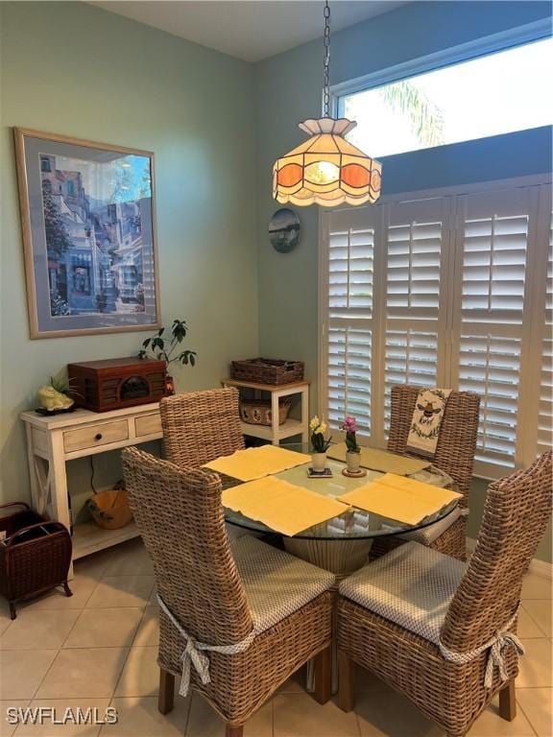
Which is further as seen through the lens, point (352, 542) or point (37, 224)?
point (37, 224)

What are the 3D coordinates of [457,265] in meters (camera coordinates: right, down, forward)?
(0.98, -0.56, 2.82)

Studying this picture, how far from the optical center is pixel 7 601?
2.53 meters

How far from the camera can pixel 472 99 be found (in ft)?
9.14

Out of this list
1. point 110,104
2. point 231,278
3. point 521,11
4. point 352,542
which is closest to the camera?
point 352,542

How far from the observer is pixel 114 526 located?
301 cm

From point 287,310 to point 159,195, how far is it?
1157mm

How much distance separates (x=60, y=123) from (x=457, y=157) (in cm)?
215

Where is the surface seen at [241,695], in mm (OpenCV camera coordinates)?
(-106, 989, 1578)

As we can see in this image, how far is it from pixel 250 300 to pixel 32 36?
2.02 metres

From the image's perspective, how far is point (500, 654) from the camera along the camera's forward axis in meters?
1.61

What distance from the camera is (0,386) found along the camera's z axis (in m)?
2.71

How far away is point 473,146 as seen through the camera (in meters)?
2.73

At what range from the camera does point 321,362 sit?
3549 millimetres

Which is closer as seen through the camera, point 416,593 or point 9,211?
point 416,593

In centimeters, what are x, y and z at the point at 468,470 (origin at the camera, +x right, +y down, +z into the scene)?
(92, 49, 249)

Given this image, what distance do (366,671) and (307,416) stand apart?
1.79 meters

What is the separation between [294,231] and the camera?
3613 millimetres

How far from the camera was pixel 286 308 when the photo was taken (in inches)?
148

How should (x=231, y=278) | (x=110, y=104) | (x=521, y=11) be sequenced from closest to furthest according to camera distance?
(x=521, y=11) < (x=110, y=104) < (x=231, y=278)

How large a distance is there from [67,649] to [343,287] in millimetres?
2442

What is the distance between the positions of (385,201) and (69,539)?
2536 mm
